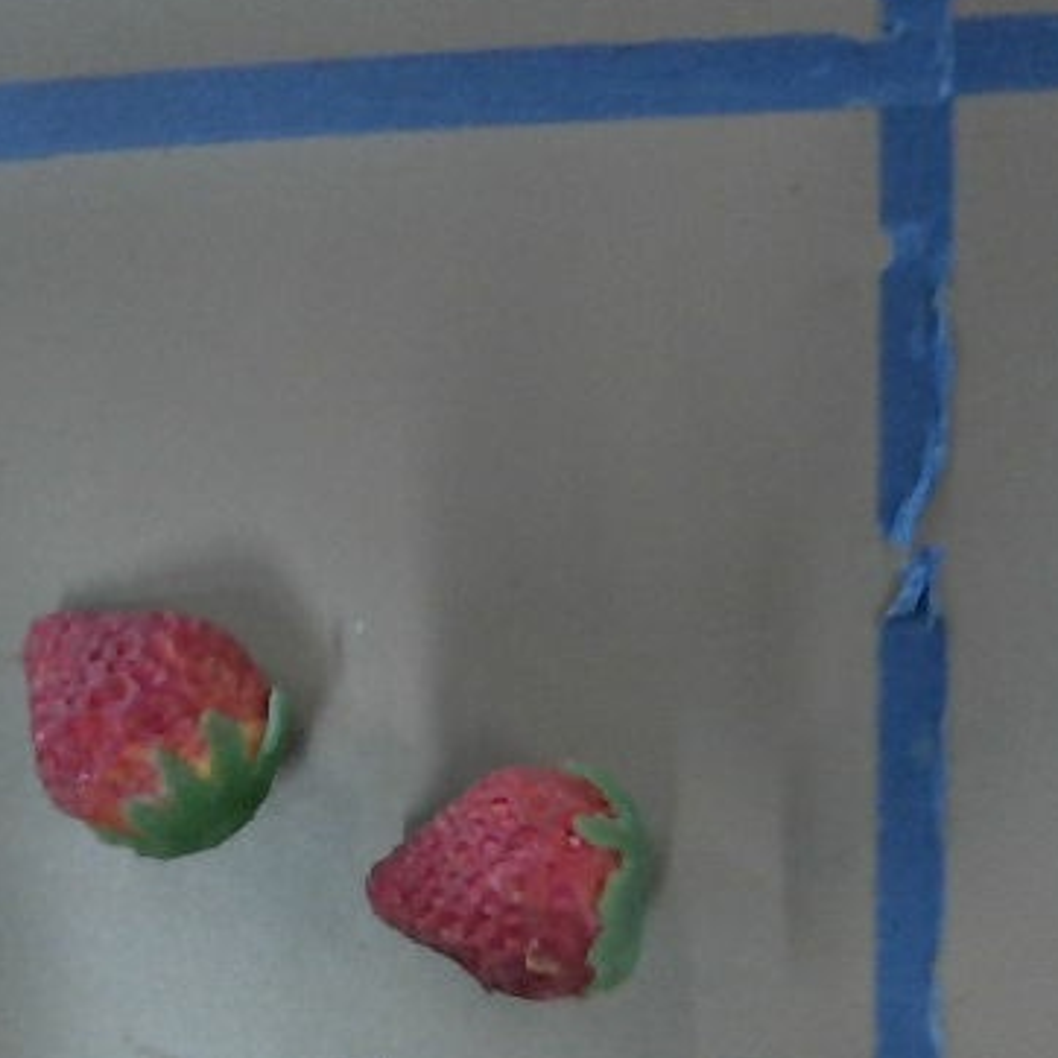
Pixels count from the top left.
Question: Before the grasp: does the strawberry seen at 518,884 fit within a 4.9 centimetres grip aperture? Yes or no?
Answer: Yes.

